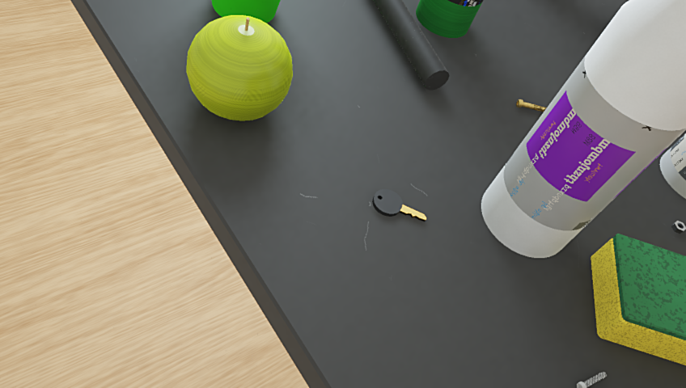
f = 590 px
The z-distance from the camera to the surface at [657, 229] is 0.517 meters.
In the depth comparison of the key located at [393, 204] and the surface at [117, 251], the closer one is the key located at [393, 204].
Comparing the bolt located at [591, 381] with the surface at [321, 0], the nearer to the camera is the bolt located at [591, 381].
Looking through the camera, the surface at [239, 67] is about 0.413 meters away.
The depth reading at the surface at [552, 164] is 0.396 meters.
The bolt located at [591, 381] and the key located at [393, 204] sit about 0.185 meters from each other.
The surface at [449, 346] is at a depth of 0.395 meters.
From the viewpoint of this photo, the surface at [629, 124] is 0.347 meters away.
